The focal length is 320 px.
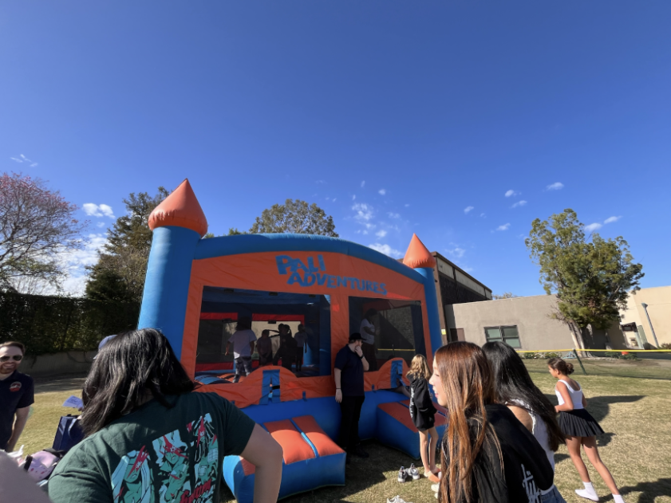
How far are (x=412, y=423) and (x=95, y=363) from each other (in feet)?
14.9

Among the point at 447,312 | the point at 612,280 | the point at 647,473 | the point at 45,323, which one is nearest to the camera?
the point at 647,473

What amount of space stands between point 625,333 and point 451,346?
30985mm

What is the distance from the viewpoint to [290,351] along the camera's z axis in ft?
22.2

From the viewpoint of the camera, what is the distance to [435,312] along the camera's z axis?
6549 millimetres

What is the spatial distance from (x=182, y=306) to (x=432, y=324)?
4.59 metres

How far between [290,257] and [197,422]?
3.84 m

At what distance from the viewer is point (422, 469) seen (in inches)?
159

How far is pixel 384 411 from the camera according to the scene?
16.4 feet

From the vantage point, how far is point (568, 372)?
3.53 meters

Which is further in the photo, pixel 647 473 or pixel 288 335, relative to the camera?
pixel 288 335

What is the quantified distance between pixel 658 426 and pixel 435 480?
453cm

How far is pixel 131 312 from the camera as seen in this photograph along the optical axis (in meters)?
15.4

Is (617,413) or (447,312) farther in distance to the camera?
(447,312)

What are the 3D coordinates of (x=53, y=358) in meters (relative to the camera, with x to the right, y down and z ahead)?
(-11.03, 4.19, 12.74)

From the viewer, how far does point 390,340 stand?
281 inches

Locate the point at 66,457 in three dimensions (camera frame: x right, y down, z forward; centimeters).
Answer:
(-85, 65, 103)

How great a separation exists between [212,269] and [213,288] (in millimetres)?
453

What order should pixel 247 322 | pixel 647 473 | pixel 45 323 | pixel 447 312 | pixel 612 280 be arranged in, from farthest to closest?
pixel 447 312
pixel 612 280
pixel 45 323
pixel 247 322
pixel 647 473

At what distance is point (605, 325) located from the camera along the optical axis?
15.8 m

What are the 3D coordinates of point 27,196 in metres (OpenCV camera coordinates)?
(-14.94, -2.66, 15.85)

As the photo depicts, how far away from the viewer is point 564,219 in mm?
18559

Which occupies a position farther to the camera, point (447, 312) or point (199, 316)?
point (447, 312)
